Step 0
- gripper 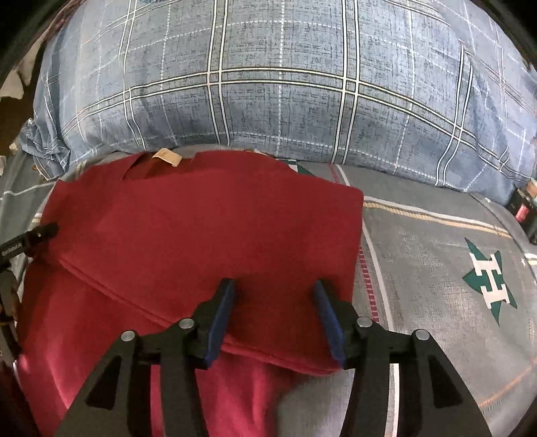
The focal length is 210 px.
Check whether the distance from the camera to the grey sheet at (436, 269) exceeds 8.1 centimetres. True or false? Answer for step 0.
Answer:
True.
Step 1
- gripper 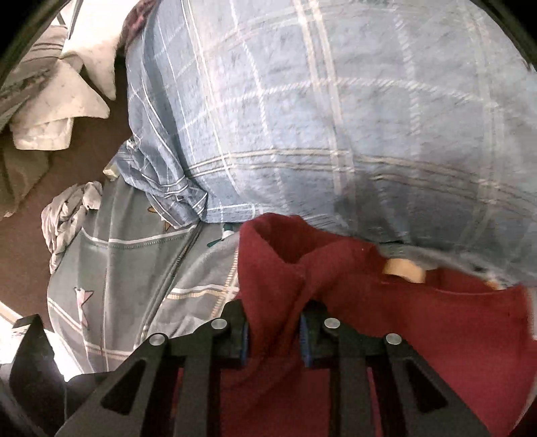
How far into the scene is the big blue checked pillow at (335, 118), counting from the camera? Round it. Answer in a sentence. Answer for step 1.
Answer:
Relative to the camera, the big blue checked pillow at (335, 118) sits at a depth of 16 centimetres.
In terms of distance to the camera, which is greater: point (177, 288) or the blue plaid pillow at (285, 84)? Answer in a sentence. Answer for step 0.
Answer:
Looking at point (177, 288) and the blue plaid pillow at (285, 84), the one further back is the blue plaid pillow at (285, 84).
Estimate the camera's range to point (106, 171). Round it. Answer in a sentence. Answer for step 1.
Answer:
Point (106, 171) has a depth from the camera of 36 centimetres.
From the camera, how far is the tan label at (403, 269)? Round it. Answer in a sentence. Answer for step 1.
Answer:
Relative to the camera, the tan label at (403, 269) sits at a depth of 17 centimetres.
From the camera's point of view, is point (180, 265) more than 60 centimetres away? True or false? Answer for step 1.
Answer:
False.
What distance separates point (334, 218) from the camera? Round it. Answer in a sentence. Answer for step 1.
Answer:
Point (334, 218) appears at a camera distance of 23 centimetres.
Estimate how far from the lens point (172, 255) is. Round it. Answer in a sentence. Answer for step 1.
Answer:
Looking through the camera, point (172, 255) is about 33 centimetres away.
